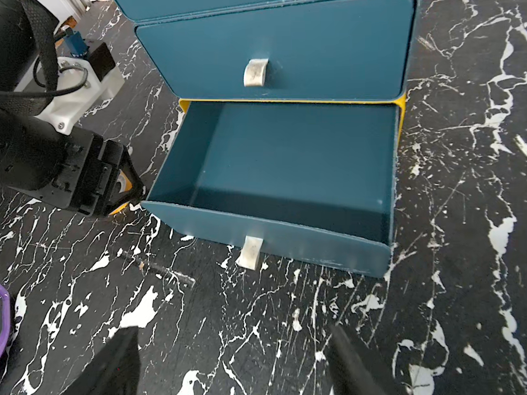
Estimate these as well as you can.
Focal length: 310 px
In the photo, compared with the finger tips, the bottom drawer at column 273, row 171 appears higher.
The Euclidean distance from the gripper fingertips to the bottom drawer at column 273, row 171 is 21.1 centimeters.
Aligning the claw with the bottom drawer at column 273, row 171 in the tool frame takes 3.5 centimeters to the right and 4.9 centimeters down.
